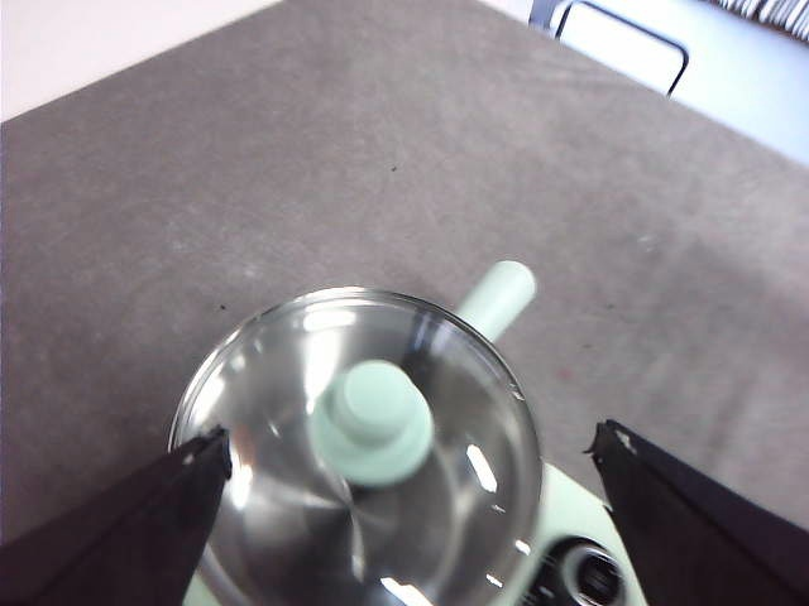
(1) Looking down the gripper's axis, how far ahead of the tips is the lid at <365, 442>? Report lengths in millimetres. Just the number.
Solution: 79
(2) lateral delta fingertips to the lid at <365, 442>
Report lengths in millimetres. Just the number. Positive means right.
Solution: -19
